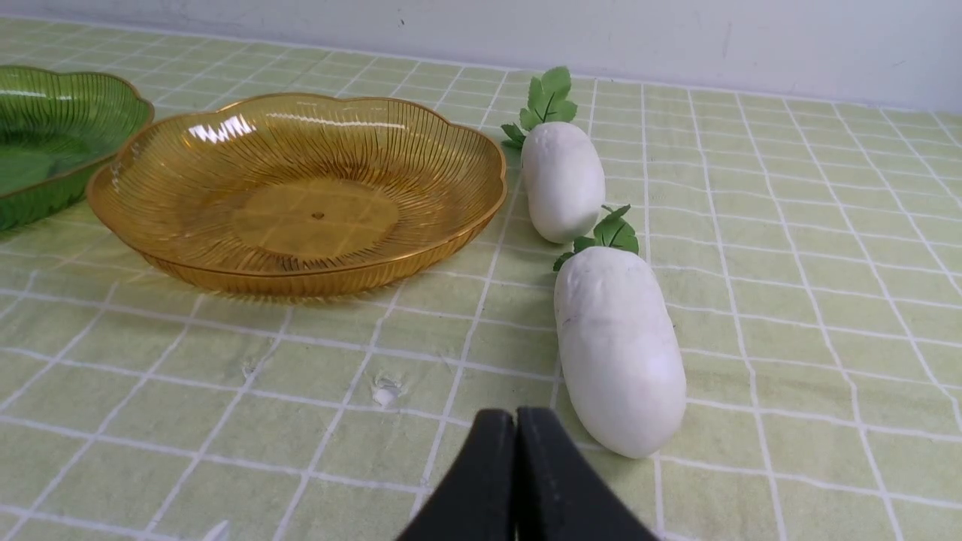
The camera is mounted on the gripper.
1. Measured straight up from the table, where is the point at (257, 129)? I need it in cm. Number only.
3.3
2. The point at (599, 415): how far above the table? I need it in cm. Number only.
2.6
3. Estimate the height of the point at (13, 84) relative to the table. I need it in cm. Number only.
3.4
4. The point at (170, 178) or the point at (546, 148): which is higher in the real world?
point at (546, 148)
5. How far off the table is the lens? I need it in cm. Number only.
23.6
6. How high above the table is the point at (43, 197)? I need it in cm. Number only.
2.6
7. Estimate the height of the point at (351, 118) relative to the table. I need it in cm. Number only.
3.7
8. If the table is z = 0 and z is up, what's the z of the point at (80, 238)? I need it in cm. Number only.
0.0
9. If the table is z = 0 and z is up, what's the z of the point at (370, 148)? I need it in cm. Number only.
2.1
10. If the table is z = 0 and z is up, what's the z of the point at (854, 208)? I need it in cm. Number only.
0.0
